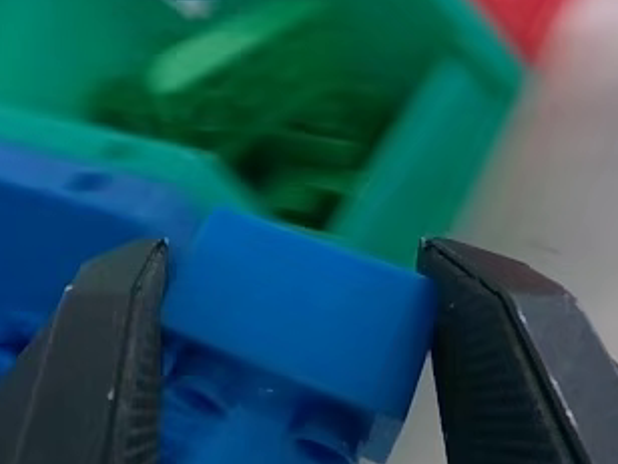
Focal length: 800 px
Looking through the camera, the blue studded plastic brick at pixel (289, 326) is about 9.3cm away.
For the point at (488, 103) versus the point at (305, 336), closer to the camera is the point at (305, 336).
Of the two, the point at (71, 420) and the point at (197, 374), the farther is the point at (197, 374).
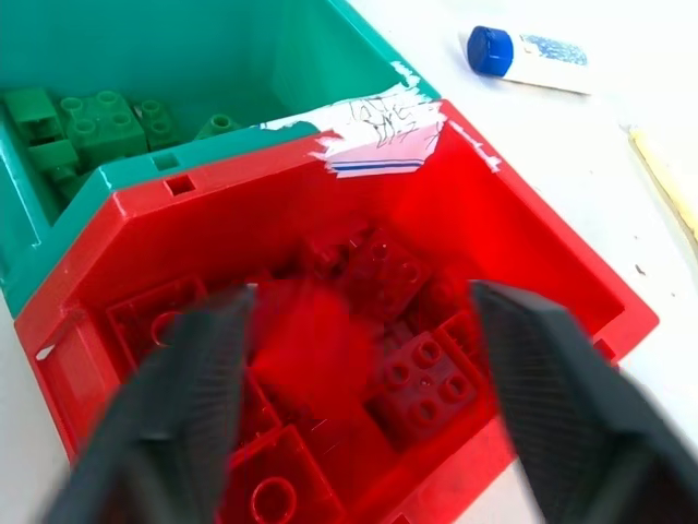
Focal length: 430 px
Looking through the camera, the red bin at pixel (544, 263) is about 17.2cm away.
For the blurred red block at pixel (315, 338) versus the point at (566, 311), closer to the camera is the point at (566, 311).
Of the two, the point at (497, 96) and the point at (400, 463), the farther is the point at (497, 96).
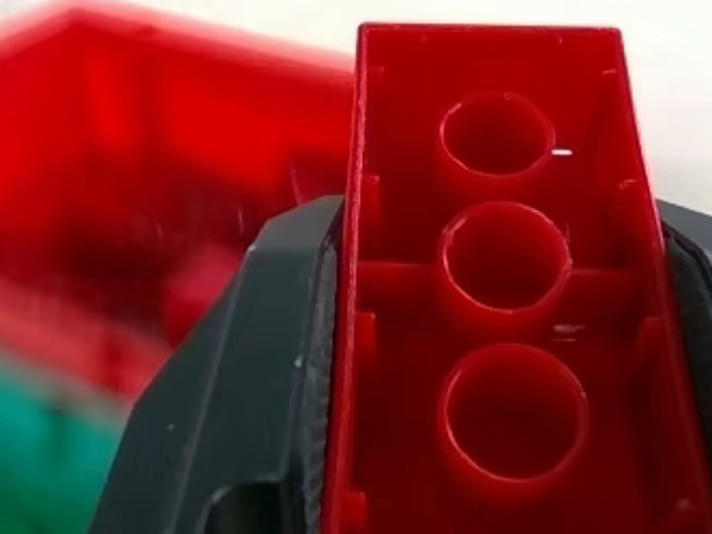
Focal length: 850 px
Looking through the camera, the oblong red block at pixel (513, 322) is about 8.2cm away.
For the point at (494, 159) versus the point at (708, 290), closer to the camera is the point at (708, 290).
Of the two, the point at (657, 451) and the point at (9, 327), the farther is the point at (9, 327).
